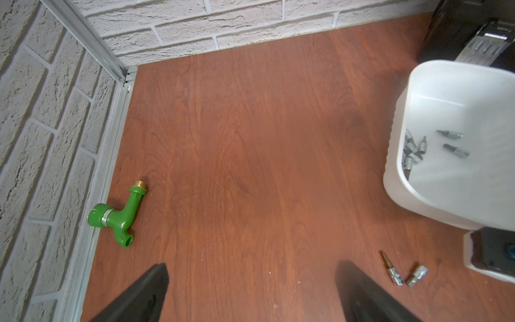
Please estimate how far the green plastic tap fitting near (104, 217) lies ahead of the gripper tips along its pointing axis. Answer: Around 17.6 cm to go.
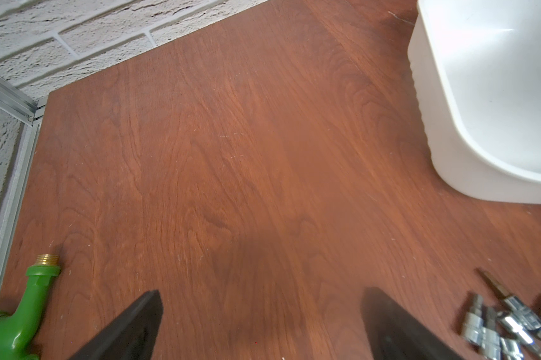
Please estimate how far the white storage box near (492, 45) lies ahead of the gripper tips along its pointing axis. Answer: Around 24.5 cm to go.
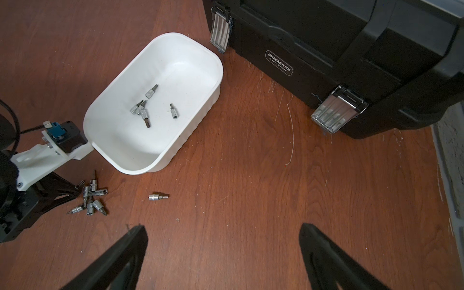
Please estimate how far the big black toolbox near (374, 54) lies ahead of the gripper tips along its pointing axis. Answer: Around 14.0 cm to go.
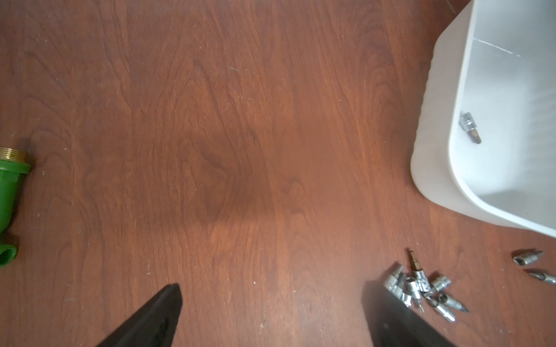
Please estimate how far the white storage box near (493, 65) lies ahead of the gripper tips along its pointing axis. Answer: Around 23.4 cm to go.
